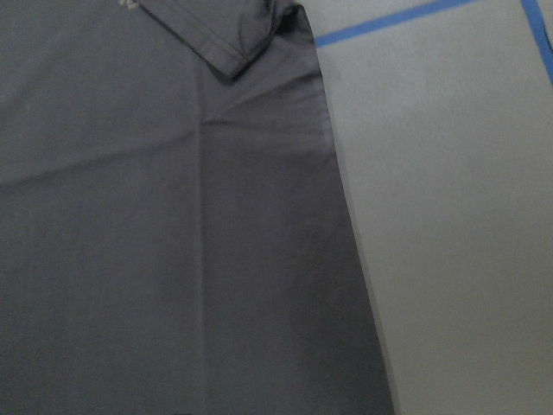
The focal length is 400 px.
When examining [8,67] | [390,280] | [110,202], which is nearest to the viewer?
[390,280]

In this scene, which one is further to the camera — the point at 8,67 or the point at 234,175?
the point at 8,67

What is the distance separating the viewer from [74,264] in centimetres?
33.9

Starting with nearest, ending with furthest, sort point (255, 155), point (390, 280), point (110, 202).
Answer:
point (390, 280), point (255, 155), point (110, 202)

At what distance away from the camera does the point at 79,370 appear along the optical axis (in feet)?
1.041

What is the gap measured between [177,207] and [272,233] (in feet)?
0.275

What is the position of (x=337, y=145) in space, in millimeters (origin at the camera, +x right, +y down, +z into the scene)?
(45, -46, 302)

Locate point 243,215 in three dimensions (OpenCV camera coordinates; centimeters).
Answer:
(-2.7, 0.7, 30.9)

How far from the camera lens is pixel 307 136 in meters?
0.310

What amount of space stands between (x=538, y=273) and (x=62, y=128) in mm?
402

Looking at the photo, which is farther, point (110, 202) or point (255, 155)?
point (110, 202)

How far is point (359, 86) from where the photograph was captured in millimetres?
307

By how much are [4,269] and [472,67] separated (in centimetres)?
42.1

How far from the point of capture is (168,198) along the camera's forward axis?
0.329m

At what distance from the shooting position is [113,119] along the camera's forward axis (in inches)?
14.16

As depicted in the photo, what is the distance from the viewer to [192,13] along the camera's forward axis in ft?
1.187

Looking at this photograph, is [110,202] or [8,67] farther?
[8,67]

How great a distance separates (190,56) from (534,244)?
11.93 inches

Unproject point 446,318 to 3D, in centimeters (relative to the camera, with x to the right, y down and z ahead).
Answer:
(11.0, 7.3, 26.0)

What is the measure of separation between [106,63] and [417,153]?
29.2 centimetres

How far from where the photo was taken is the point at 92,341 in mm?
320

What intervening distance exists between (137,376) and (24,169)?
221 mm

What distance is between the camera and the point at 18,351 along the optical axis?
335mm
